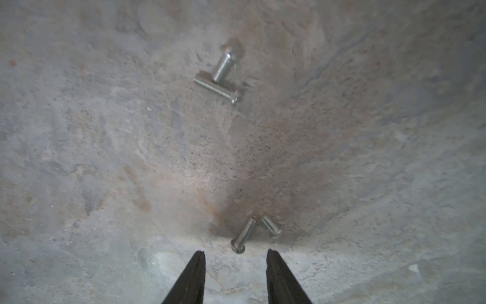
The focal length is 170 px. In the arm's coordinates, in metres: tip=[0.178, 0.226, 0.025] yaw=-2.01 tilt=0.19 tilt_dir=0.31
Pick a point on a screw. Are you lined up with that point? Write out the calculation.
Screw: pixel (238, 242)
Spot straight below the gripper: (239, 237)
Offset right in the picture ≈ -0.001 m
Offset up in the picture ≈ -0.004 m
Picture right, in the arm's axes = (cos(yaw), sin(yaw)) = (cos(-2.01), sin(-2.01)) = (-0.425, -0.905)
Picture up, in the arm's axes = (-sin(yaw), cos(yaw)) = (0.905, -0.425)
Move = offset right × picture right + offset up × picture up = -0.001 × (-0.425, -0.905) + (-0.004) × (0.905, -0.425) = (-0.003, 0.003) m
New position = tip + move = (0.178, 0.226) + (-0.003, 0.003) = (0.175, 0.229) m
Distance to move = √((-0.003)² + 0.003²) = 0.004 m
Lined up (within 0.02 m)? 0.004 < 0.02, so yes
